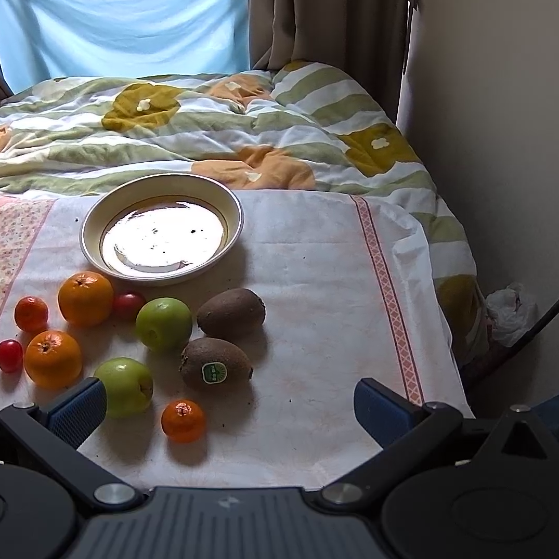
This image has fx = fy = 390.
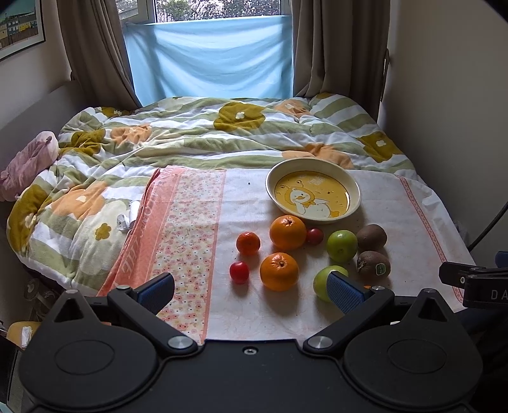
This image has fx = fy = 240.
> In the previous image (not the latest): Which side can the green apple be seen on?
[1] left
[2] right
[1]
